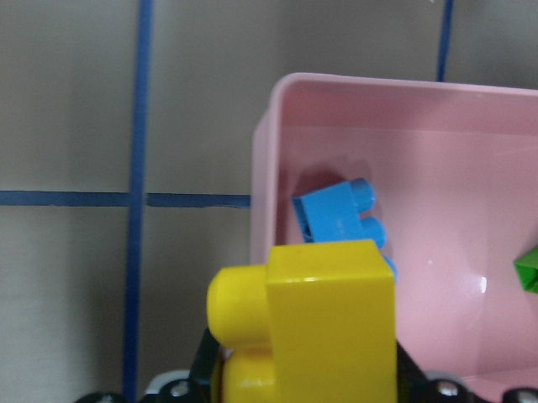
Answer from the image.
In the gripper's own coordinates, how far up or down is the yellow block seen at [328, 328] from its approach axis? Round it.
Up by 2 centimetres.

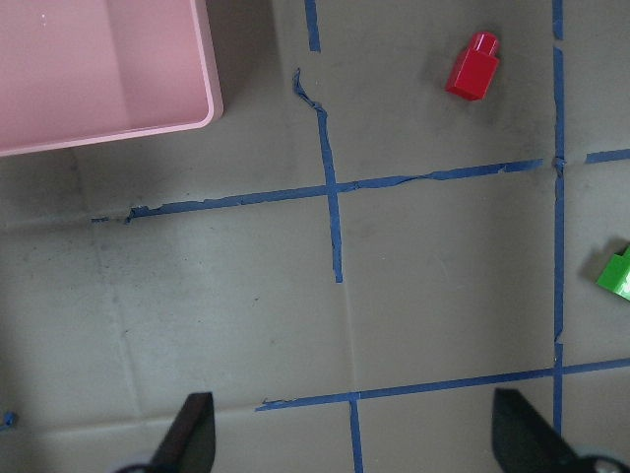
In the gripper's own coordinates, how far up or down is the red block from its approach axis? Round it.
Up by 18 centimetres.

